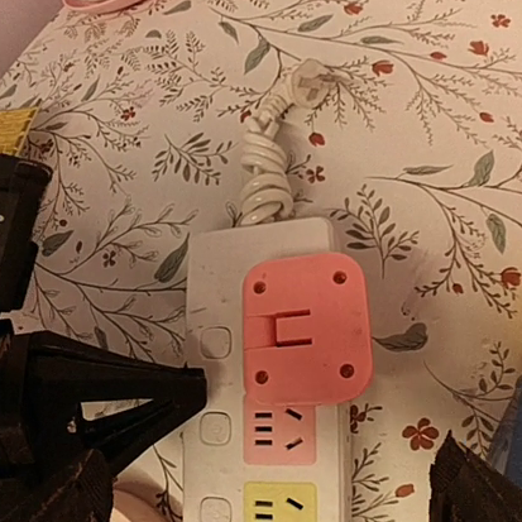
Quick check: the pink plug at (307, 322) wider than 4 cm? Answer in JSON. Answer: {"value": true}
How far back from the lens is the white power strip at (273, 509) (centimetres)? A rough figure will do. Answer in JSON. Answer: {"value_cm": 17}
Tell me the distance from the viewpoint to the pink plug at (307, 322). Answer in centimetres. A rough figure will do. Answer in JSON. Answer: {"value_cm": 18}
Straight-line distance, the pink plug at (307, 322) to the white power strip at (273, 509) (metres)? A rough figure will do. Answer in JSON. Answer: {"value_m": 0.09}
